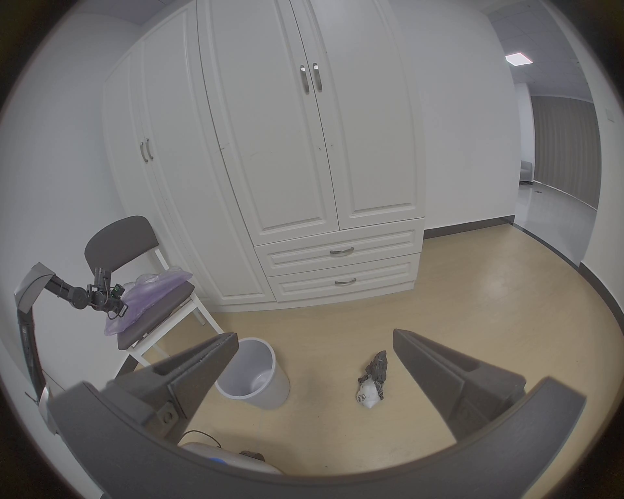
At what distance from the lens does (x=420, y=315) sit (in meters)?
0.725

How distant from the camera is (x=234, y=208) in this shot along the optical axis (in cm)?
67.0

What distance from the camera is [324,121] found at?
50.6cm

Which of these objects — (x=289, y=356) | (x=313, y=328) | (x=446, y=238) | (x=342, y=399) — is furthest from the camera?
(x=446, y=238)

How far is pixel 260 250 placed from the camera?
0.771m

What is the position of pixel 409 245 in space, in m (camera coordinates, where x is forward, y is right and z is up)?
(0.734, 0.465, 0.023)

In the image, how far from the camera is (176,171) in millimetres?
580

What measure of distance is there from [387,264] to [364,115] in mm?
656

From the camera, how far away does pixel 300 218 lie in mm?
692

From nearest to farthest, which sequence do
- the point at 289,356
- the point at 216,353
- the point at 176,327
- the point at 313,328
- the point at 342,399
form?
1. the point at 216,353
2. the point at 342,399
3. the point at 289,356
4. the point at 313,328
5. the point at 176,327

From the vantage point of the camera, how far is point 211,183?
24.23 inches

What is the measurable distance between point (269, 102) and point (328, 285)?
33.15 inches

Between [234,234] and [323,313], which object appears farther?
[323,313]

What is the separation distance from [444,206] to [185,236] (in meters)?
1.873

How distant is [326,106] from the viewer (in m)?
0.479

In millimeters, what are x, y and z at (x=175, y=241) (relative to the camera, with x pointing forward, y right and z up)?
(756, -738, 47)

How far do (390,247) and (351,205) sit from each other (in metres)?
0.278

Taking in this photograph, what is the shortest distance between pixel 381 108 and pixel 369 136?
116 mm

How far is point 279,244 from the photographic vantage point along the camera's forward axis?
0.752 metres

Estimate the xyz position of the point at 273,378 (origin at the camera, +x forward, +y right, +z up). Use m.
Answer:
(0.431, -0.116, -0.394)

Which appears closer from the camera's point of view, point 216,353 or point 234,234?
point 216,353

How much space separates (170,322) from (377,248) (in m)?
0.928

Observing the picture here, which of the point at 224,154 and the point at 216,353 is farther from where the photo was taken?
the point at 224,154
